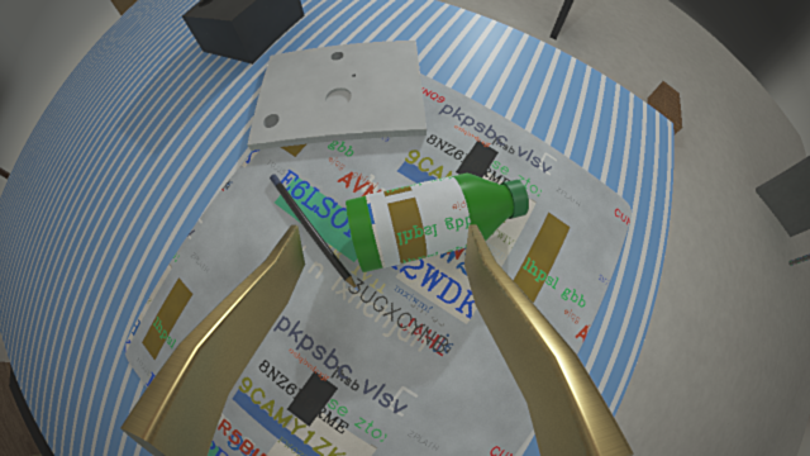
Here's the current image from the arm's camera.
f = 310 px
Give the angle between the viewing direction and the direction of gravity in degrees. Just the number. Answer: 17
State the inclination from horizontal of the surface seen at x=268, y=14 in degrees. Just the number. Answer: 90
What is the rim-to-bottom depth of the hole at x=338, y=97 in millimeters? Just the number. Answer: 4
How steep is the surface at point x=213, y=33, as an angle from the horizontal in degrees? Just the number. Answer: 90
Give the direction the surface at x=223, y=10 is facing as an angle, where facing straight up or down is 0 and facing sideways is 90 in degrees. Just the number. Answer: 0
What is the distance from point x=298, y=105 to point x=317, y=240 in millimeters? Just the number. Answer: 144
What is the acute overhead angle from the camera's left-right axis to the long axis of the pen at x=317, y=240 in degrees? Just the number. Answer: 50
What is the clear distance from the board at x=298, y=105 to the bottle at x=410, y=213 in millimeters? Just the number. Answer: 64
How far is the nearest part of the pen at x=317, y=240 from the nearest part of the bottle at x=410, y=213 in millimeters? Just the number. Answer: 13
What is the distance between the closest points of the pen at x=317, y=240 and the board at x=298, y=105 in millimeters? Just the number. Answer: 33
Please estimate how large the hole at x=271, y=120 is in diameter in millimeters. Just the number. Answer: 18
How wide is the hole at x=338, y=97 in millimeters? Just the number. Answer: 27
